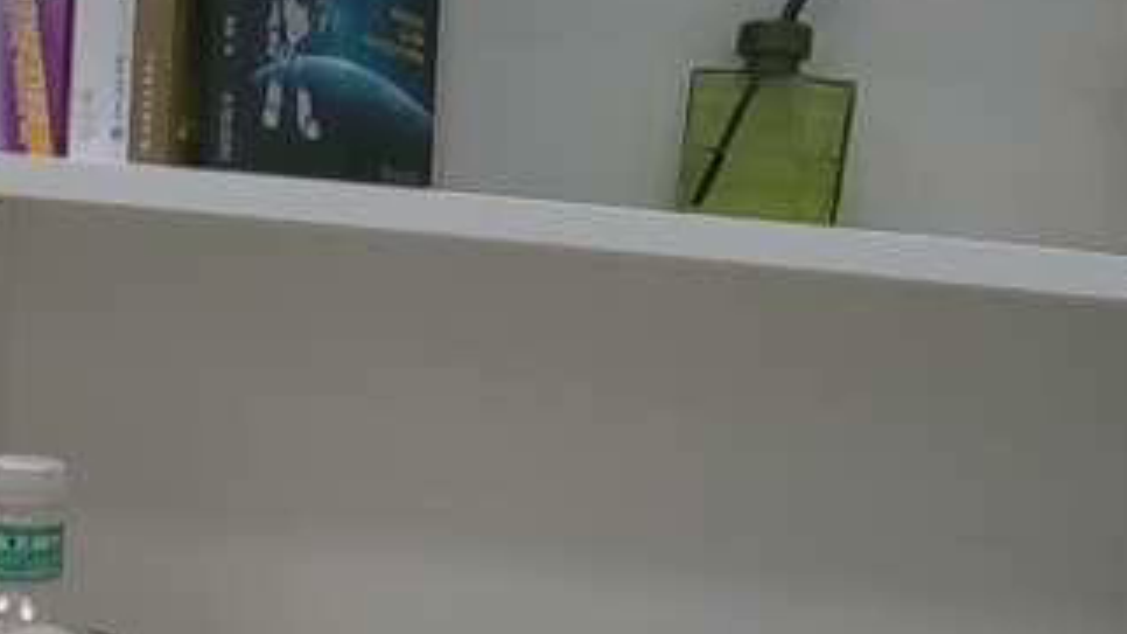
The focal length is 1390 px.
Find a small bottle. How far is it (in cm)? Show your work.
Pixel: (785, 138)
Edges: (686, 110), (850, 128)
Apparent size = sqrt((850 - 686)^2 + (128 - 110)^2) = 165 px
True size ≈ 8.5 cm
Distance = focal length * true size / apparent size = 1390 * 8.5 / 165 = 71.6 cm
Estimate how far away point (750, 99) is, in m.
0.729
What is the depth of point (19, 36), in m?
0.637
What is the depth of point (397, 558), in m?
0.827
